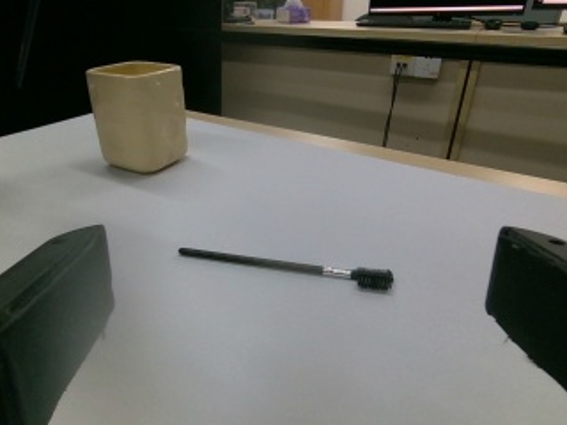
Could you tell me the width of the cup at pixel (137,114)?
4 inches
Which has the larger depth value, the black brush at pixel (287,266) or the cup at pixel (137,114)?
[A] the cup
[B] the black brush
[A]
